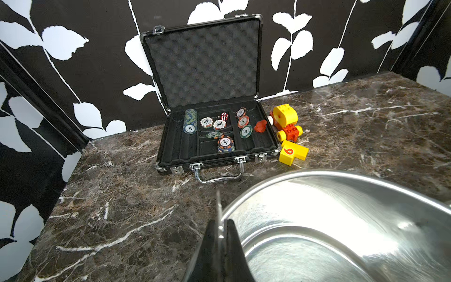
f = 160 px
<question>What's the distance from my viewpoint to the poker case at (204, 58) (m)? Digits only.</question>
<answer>0.425</answer>
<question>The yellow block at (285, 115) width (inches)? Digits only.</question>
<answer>2.1</answer>
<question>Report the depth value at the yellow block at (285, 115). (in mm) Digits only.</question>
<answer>392</answer>
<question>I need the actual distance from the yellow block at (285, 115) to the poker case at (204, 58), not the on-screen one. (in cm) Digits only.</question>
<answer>25.5</answer>
